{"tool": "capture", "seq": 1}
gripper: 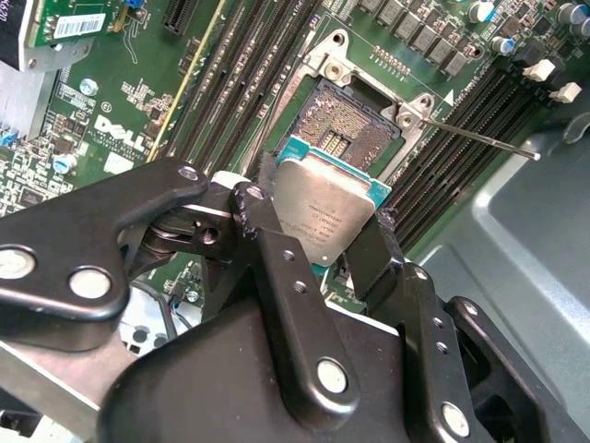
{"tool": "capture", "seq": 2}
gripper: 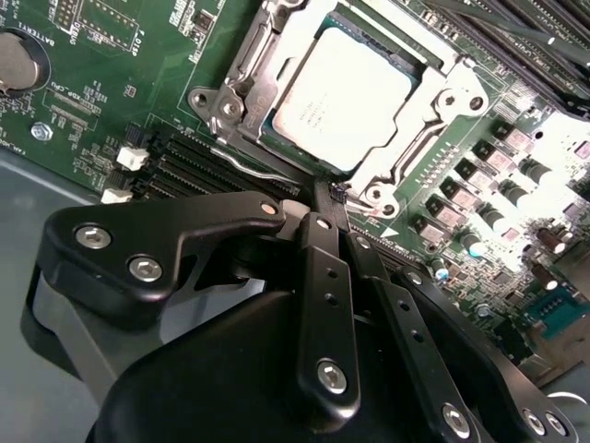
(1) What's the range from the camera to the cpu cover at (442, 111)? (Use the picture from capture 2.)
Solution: 5.5 inches
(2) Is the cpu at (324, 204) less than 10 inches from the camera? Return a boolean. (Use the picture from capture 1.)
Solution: true
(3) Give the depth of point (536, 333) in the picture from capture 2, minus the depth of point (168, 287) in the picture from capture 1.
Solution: -1.9 inches
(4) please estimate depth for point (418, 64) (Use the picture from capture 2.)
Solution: 5.3 inches
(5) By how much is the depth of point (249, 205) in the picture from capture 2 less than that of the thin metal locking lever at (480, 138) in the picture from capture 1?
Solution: 2.2 inches
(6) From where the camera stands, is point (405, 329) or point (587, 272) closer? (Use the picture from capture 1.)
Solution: point (405, 329)
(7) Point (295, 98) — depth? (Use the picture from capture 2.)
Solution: 5.4 inches
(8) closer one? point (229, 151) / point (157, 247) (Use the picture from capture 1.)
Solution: point (157, 247)
